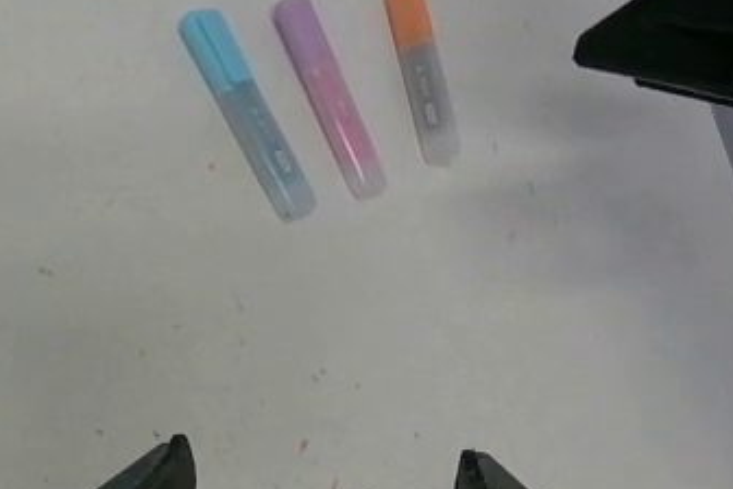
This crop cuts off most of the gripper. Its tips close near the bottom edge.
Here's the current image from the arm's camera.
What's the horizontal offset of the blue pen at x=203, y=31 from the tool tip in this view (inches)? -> For the blue pen at x=203, y=31: 3.1 inches to the left.
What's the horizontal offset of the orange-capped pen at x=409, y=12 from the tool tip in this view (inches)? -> For the orange-capped pen at x=409, y=12: 1.2 inches to the right.
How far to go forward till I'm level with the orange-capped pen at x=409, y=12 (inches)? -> Approximately 16.7 inches.
